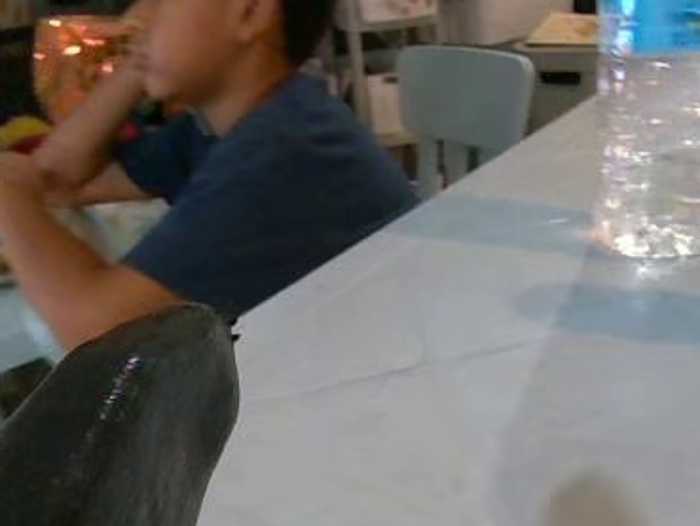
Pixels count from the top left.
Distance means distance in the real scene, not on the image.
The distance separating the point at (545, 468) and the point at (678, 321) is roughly 11cm.
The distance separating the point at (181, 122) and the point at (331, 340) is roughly 60cm.
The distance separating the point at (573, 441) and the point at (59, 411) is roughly 19cm.
